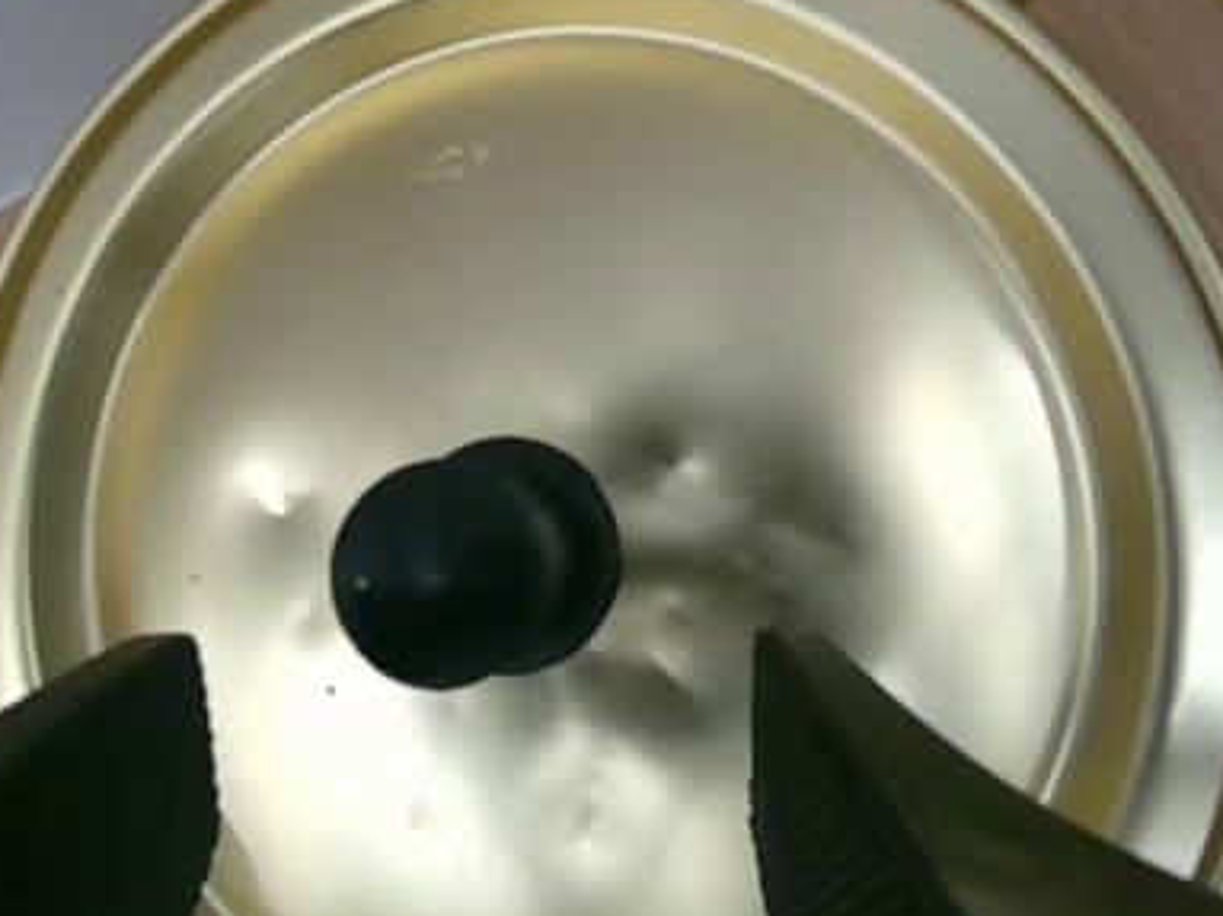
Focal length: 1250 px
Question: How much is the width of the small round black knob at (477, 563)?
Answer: Looks like 3.4 cm.

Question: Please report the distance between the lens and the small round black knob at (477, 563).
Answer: 12.9 cm.

